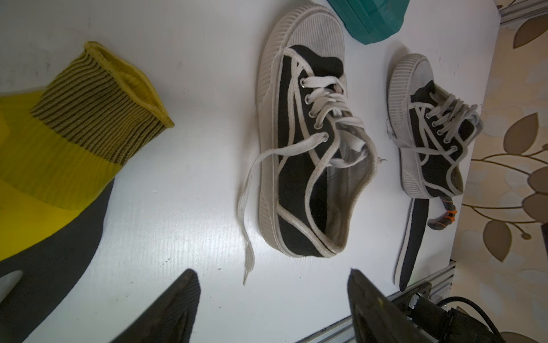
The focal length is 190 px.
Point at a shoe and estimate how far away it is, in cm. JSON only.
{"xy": [316, 157], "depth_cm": 15.8}
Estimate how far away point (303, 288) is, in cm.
28.0
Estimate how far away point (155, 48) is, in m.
0.153
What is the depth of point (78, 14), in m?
0.130
